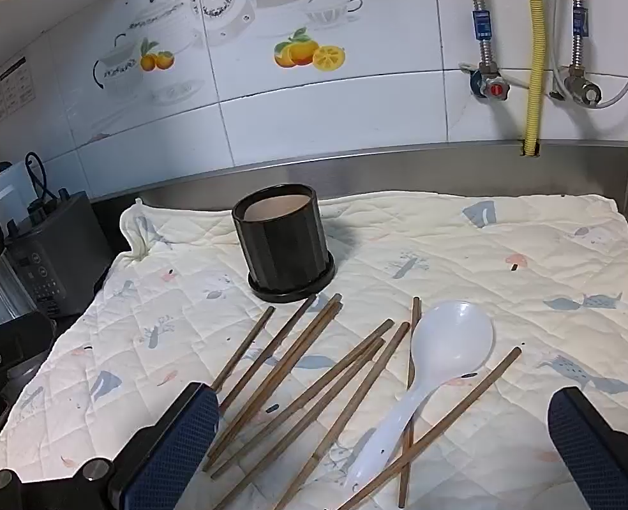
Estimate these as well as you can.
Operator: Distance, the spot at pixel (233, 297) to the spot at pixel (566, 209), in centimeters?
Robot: about 47.7 centimeters
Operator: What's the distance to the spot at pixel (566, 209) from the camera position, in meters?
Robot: about 0.470 meters
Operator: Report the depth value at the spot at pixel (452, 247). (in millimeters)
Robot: about 487 millimeters
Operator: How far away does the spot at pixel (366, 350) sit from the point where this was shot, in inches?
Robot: about 14.5 inches
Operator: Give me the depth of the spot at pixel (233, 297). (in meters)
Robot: about 0.500 meters
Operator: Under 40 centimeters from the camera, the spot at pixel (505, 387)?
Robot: yes
